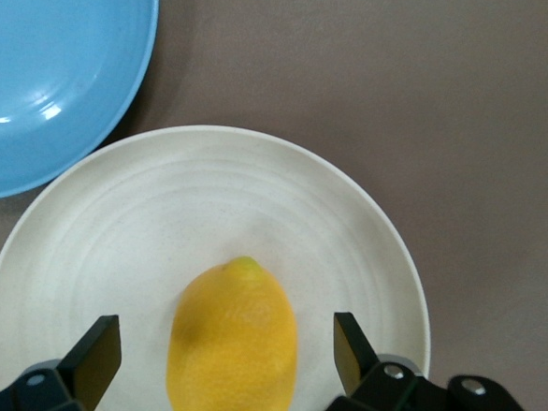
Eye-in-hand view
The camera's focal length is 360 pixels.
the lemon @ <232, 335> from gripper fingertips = 17 millimetres.
